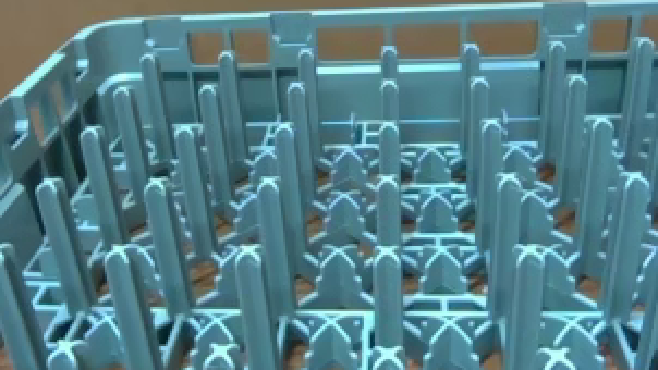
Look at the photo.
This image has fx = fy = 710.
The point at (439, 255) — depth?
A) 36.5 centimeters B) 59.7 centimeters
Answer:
A
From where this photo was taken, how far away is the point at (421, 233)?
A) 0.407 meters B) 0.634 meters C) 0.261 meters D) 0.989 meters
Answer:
A
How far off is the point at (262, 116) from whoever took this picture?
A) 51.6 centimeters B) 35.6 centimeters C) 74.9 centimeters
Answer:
A
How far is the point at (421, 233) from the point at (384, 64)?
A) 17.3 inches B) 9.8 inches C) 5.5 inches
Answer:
C
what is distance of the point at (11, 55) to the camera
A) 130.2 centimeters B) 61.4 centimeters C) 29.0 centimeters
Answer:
B
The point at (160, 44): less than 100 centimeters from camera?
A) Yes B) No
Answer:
A
